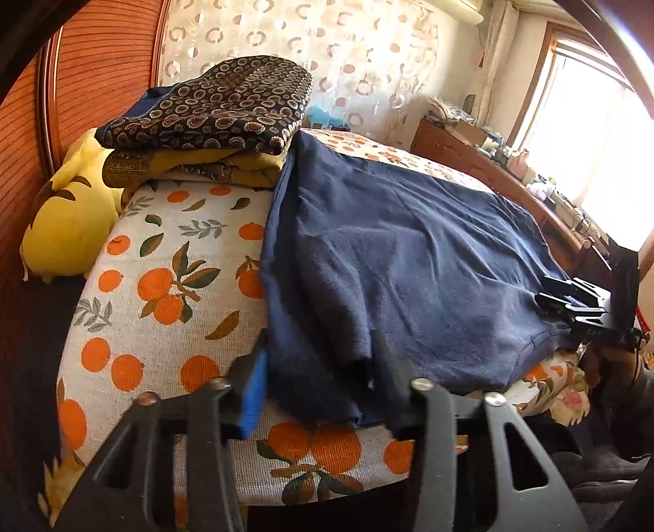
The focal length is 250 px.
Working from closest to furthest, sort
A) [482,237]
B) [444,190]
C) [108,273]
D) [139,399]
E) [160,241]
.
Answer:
[139,399] → [108,273] → [160,241] → [482,237] → [444,190]

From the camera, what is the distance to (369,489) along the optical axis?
0.083 metres

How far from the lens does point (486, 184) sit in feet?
4.479

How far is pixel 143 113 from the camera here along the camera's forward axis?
0.173 m

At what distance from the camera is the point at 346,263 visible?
0.146 m

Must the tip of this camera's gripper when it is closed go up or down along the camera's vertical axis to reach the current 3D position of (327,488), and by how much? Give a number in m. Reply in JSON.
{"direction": "down", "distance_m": 0.058}

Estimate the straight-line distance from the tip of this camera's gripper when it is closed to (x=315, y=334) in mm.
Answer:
13

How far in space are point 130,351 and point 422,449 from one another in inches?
5.26

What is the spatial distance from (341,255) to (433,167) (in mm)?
424

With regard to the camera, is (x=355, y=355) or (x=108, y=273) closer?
(x=355, y=355)

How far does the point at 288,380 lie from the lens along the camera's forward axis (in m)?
0.104

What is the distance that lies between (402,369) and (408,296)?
0.080m

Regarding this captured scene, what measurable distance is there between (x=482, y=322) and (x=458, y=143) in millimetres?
1973

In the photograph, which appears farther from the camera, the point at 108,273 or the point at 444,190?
the point at 444,190

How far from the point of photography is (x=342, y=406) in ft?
0.324

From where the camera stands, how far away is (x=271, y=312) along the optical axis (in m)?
0.123

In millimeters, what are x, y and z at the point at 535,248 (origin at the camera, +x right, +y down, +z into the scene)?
(369, -47, 316)

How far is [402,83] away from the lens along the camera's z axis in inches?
62.66

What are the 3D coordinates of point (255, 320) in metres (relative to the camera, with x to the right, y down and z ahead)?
(-0.036, 0.024, 0.133)

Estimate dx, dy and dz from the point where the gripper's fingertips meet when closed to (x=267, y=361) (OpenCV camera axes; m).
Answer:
(-0.023, 0.001, -0.029)

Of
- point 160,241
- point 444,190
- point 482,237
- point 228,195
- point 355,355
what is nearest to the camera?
point 355,355

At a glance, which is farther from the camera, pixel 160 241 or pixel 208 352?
pixel 160 241

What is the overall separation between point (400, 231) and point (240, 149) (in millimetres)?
144

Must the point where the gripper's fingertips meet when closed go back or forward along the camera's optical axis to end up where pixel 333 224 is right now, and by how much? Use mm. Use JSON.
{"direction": "forward", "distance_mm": 49}

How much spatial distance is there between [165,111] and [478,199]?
46.4 cm

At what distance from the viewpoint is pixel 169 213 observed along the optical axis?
0.173 metres

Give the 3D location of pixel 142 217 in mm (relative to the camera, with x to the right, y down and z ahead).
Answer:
(-143, -46, 162)
